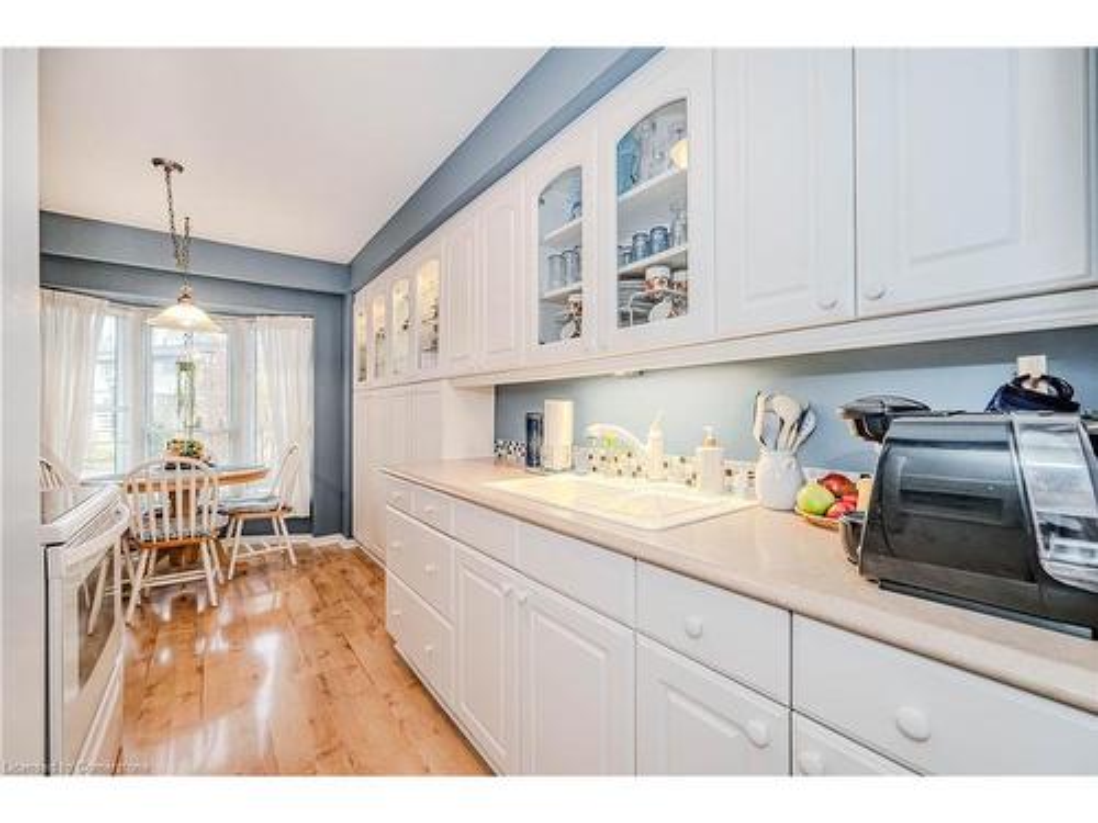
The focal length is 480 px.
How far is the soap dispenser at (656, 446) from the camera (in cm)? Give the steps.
Edges: (658, 413), (658, 479)
Physical size: about 23.4 cm
Size in pixels = 479 - 413 = 66 px
Depth = focal length * physical size / size in pixels = 480 * 23.4 / 66 = 170.2 cm
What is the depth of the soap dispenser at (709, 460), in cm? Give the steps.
Edges: (711, 426), (709, 492)
Physical size: about 20.5 cm
Size in pixels = sqrt((711 - 709)^2 + (492 - 426)^2) = 66 px
Depth = focal length * physical size / size in pixels = 480 * 20.5 / 66 = 149.1 cm
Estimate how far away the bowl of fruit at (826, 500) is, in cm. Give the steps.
Edges: (795, 502), (859, 501)
Physical size: about 14.8 cm
Size in pixels = sqrt((859 - 795)^2 + (502 - 501)^2) = 64 px
Depth = focal length * physical size / size in pixels = 480 * 14.8 / 64 = 111.0 cm
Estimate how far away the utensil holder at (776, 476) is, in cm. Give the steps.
Edges: (778, 449), (778, 511)
Physical size: about 16.3 cm
Size in pixels = 511 - 449 = 62 px
Depth = focal length * physical size / size in pixels = 480 * 16.3 / 62 = 126.2 cm
